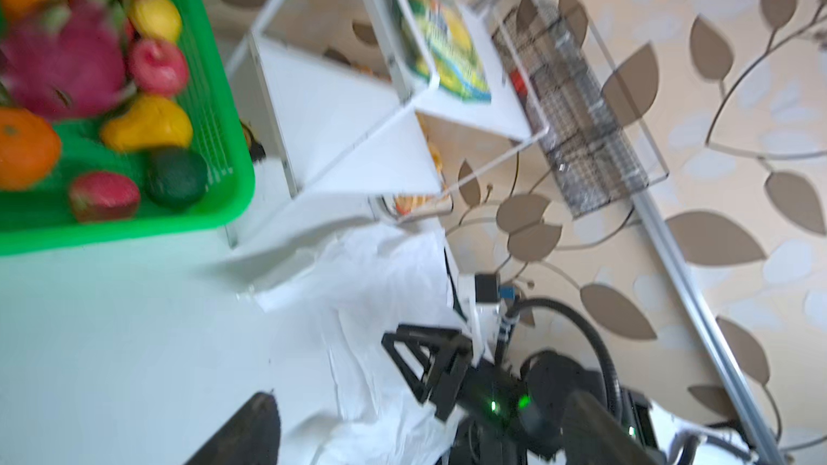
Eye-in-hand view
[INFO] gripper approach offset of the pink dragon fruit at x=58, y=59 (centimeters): 29.7
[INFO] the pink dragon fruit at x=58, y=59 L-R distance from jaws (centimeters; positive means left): +33.2
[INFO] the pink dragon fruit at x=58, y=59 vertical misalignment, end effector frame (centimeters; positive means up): +5.2
